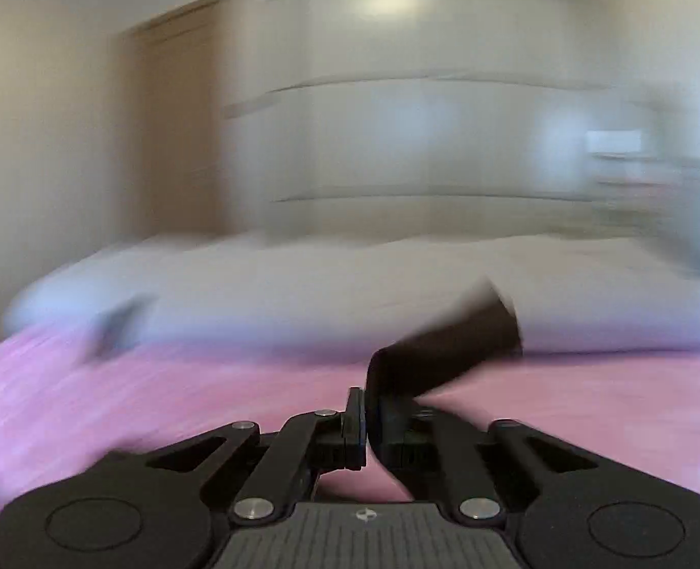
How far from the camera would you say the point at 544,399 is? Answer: About 18.6 in.
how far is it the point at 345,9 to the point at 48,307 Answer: About 59.0 in.
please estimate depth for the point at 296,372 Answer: About 23.2 in.
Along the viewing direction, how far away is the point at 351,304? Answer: About 23.8 in.
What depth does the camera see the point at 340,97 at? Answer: About 55.9 in.
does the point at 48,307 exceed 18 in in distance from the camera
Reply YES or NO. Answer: YES.
